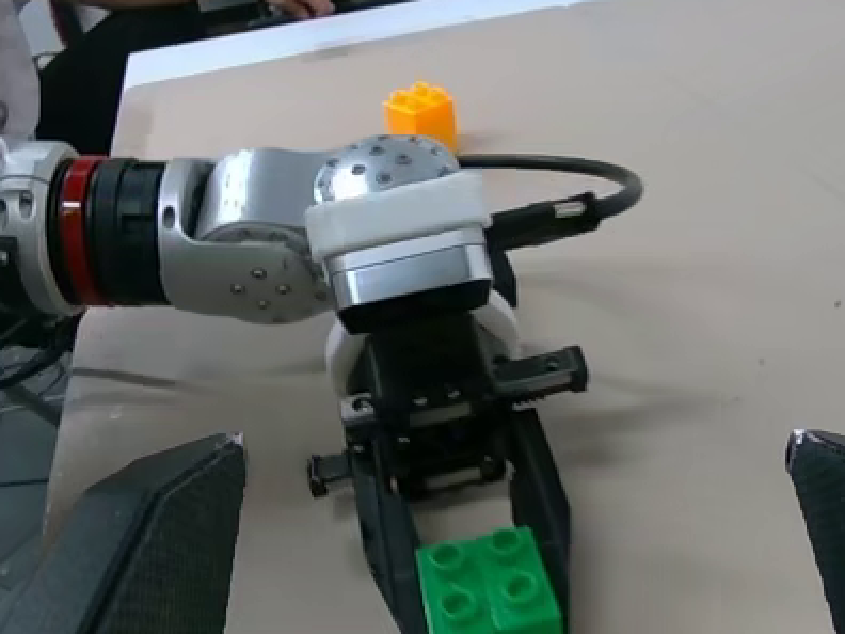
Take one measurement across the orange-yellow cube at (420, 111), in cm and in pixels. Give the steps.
True span ~ 4.3 cm
Edges: (387, 102), (455, 121)
Span in the image = sqrt((455 - 387)**2 + (121 - 102)**2) = 71 px
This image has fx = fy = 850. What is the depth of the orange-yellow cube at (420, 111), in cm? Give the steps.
Depth = focal length * true span / span in the image = 850 * 4.3 / 71 = 51.5 cm
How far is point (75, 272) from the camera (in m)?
0.316
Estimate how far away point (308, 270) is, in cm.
30.3
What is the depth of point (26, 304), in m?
0.322
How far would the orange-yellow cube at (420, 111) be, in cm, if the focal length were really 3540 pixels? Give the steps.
Depth = focal length * true span / span in the image = 3540 * 4.3 / 71 = 214.4 cm
